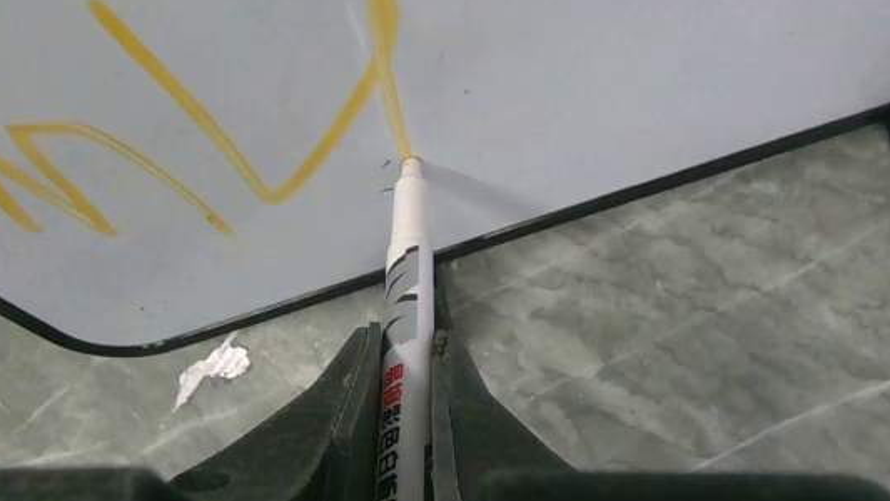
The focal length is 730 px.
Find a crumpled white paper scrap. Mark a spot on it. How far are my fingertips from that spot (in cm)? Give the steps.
Where the fingertips would meet: pixel (409, 347), depth ≈ 14.9 cm
Crumpled white paper scrap: pixel (211, 364), depth ≈ 25.1 cm
Forward = object depth - fingertip depth = 25.1 - 14.9 = 10.2 cm
Right of the fingertips ≈ -7.3 cm
Down from the fingertips ≈ 1.9 cm
Straight-line distance = √(forward² + right² + down²) = √(10.2² + (-7.3)² + 1.9²) = 12.7 cm
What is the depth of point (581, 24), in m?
0.15
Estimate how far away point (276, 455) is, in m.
0.08
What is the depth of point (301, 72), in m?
0.15
